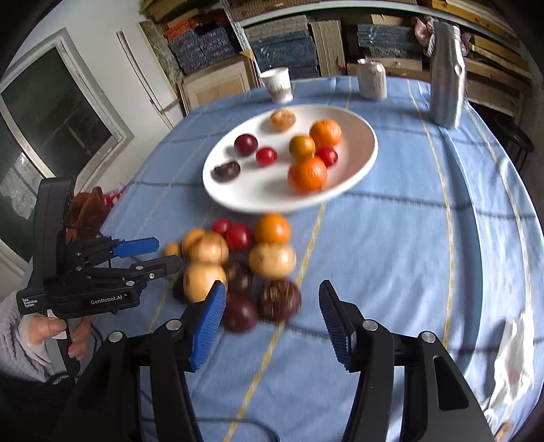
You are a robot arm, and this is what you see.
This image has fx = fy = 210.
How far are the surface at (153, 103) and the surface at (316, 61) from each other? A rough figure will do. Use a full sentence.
Taking depth into account, the surface at (153, 103) and the surface at (316, 61) are 115 cm apart.
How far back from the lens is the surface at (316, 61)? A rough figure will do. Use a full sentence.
The estimated depth of the surface at (316, 61) from the camera is 95 cm.
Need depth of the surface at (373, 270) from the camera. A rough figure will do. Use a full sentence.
From the lens, the surface at (373, 270) is about 18 cm away.
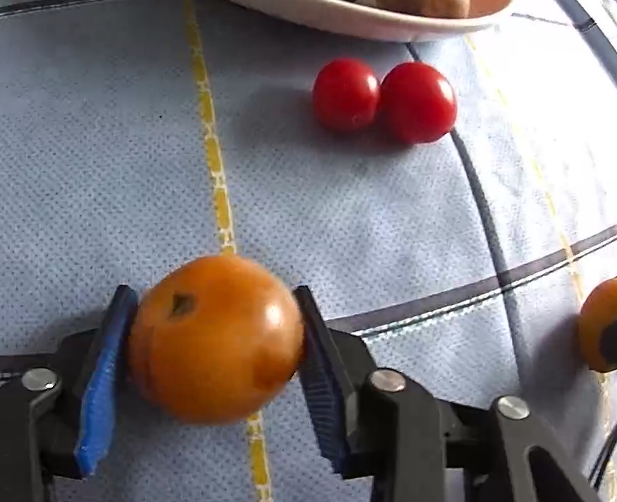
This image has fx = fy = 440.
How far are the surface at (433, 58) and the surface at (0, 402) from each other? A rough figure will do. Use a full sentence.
Taking depth into account, the surface at (433, 58) and the surface at (0, 402) are 22 cm apart.
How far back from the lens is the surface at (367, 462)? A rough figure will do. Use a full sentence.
The estimated depth of the surface at (367, 462) from the camera is 7 cm.
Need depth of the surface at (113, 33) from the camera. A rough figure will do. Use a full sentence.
From the lens, the surface at (113, 33) is about 15 cm away.
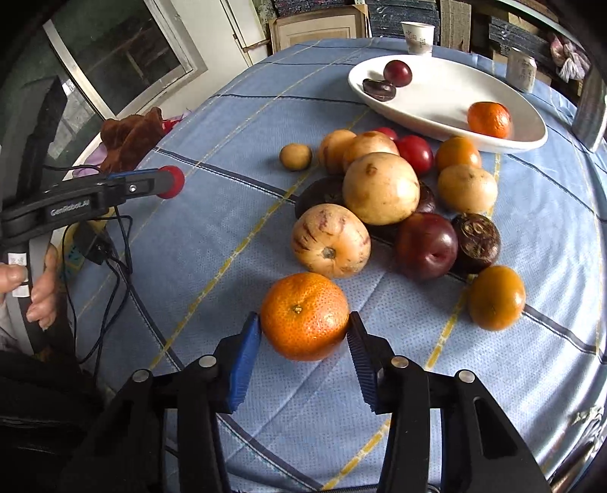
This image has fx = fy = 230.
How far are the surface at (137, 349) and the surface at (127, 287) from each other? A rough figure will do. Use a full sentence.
Taking depth into account, the surface at (137, 349) and the surface at (127, 287) are 7 cm apart.
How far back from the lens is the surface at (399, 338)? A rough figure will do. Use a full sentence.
The estimated depth of the surface at (399, 338) from the camera is 12 cm.
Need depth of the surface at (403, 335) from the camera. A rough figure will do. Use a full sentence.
From the lens, the surface at (403, 335) is about 12 cm away.
